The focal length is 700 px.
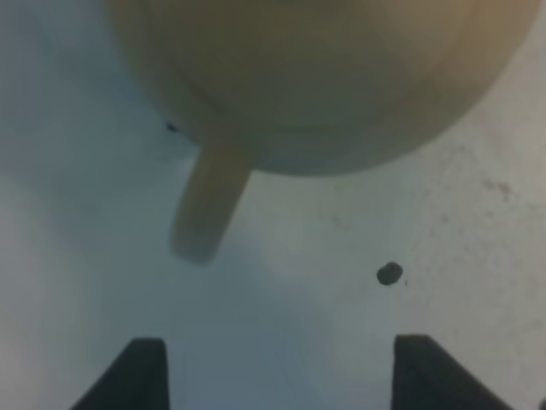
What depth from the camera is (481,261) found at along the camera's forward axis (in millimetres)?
205

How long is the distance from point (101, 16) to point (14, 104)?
38 mm

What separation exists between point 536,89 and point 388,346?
3.45 inches

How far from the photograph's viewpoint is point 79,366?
0.775 feet

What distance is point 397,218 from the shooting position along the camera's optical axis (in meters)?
0.203

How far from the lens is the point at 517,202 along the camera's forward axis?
0.646 feet

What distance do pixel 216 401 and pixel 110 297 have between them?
5.0 cm

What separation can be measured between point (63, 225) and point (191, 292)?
4.5cm

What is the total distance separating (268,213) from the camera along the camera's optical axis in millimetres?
207

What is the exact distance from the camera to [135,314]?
0.225 meters

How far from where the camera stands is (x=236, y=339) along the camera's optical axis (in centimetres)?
22.5

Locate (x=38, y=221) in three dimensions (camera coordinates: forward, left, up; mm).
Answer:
(217, 72, -5)

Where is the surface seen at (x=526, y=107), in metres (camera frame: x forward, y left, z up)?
(0.186, -0.067, 0.026)

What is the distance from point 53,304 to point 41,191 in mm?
39

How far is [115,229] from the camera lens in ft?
0.704

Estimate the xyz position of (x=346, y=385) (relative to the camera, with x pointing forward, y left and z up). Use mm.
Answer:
(227, -23, -57)

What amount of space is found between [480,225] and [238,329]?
8.0 cm

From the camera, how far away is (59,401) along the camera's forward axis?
0.796ft
